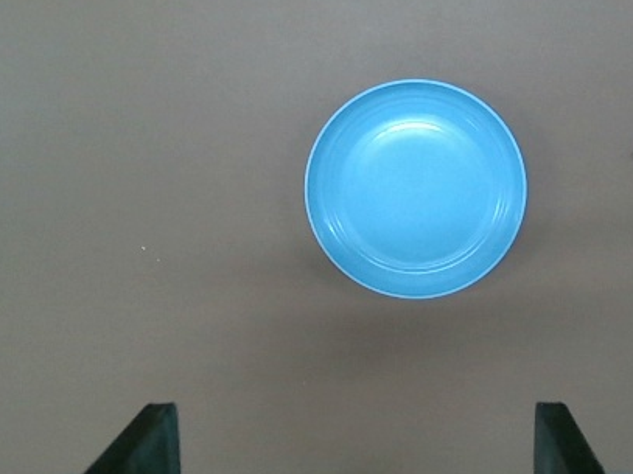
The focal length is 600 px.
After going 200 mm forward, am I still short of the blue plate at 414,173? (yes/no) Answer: Yes.
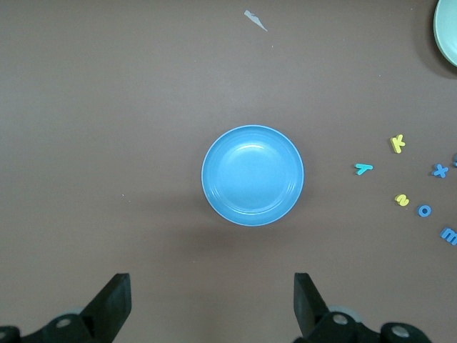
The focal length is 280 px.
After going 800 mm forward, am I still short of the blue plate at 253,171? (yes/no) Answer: No.
